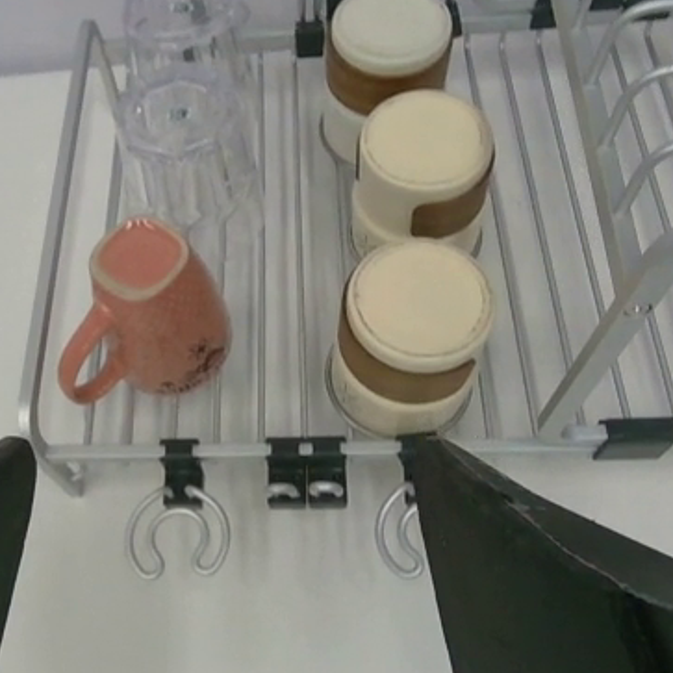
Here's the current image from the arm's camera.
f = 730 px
> Sideways adjustment for the orange cup at (160, 314)? In centimetres, please.
My estimate is 3.3 cm left.
> Before grasping the dish rack at (655, 253), does the gripper need to go left? Write 1 for yes and 0 for no.
0
> What is the depth gap between the gripper fingertips and the dish rack at (655, 253), along the approach direction only? In centimetres, please.
Roughly 7.2 cm.
> How much does the wrist need to advance for the fingertips to be even with the orange cup at (160, 314)? In centimetres, please.
About 15.1 cm along the axis.
